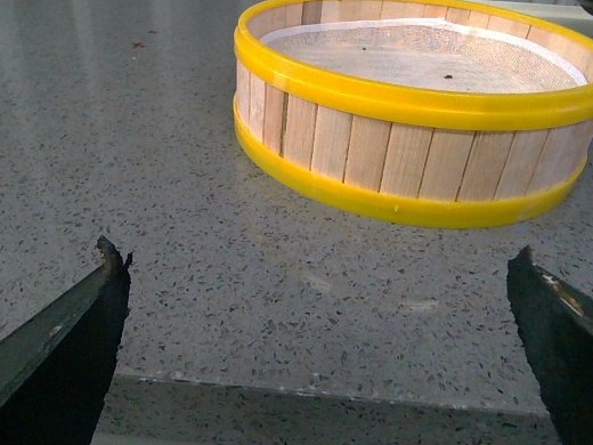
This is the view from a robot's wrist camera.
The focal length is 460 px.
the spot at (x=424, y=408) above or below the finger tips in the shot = below
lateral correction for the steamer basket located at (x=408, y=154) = right
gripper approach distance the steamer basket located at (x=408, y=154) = 0.102 m
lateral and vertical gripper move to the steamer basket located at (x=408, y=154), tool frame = 0.051 m to the right, 0.022 m down
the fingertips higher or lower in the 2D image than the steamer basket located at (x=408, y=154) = lower
